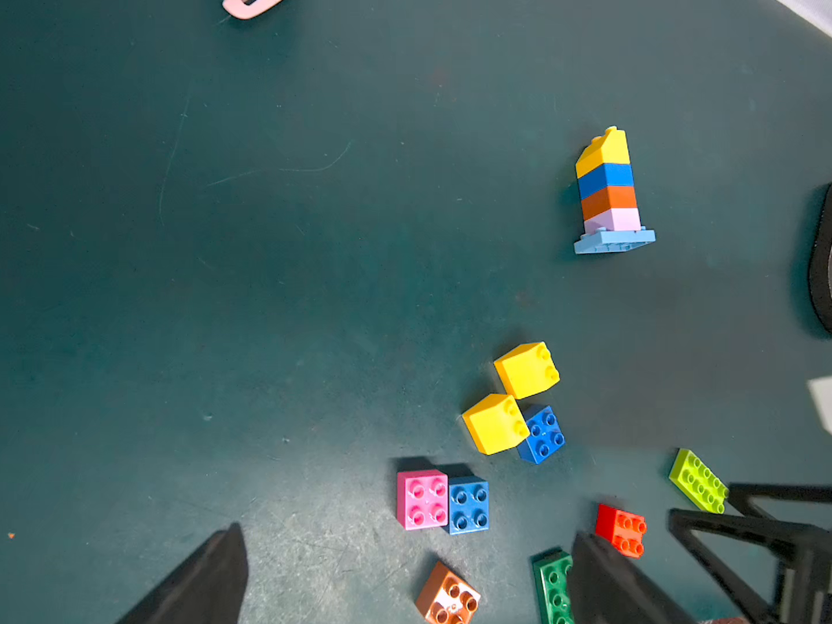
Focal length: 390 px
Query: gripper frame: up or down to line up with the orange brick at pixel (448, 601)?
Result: Down.
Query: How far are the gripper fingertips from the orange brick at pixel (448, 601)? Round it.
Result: 21 centimetres.
